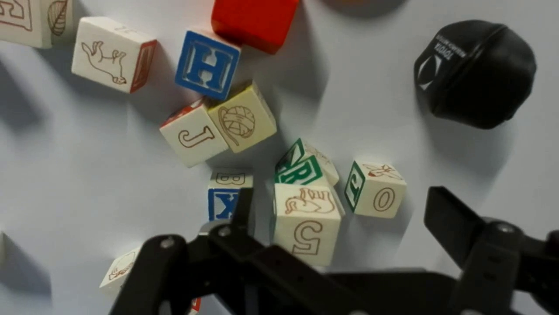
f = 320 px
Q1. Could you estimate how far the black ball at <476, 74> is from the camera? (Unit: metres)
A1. 0.165 m

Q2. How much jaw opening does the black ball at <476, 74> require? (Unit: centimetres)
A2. 6.1 cm

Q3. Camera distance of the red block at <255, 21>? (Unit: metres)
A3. 0.161 m

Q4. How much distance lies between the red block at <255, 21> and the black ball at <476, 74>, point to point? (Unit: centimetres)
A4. 11.6 cm

